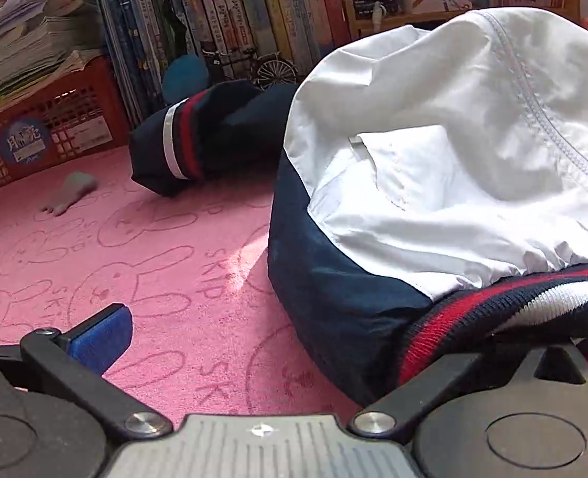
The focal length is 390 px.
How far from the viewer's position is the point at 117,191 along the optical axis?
398 mm

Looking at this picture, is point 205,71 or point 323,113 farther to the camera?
point 205,71

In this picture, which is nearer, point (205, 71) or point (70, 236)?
point (70, 236)

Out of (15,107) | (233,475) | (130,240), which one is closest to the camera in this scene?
(233,475)

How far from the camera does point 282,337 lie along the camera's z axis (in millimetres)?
209

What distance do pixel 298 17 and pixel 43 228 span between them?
18.06 inches

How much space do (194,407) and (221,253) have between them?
122 millimetres

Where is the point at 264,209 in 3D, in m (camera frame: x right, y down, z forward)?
(-0.024, -0.023, 0.313)

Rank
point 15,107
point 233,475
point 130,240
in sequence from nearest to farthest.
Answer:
point 233,475 < point 130,240 < point 15,107

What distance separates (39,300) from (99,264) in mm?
61

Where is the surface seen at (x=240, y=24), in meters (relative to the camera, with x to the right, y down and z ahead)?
(-0.074, -0.314, 0.511)

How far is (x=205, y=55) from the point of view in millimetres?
516

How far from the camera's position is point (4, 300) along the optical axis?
273 millimetres

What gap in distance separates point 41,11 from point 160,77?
20.2cm

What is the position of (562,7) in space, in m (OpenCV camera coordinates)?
(0.532, -0.427, 0.520)

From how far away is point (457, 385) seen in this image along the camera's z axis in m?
0.074

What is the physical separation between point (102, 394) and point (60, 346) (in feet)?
0.103

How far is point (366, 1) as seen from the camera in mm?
506

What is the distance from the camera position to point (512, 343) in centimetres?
8.7

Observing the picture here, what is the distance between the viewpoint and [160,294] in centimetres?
25.3

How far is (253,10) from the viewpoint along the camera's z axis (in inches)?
20.06

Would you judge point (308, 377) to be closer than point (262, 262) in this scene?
Yes

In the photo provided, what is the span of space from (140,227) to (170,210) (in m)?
0.031
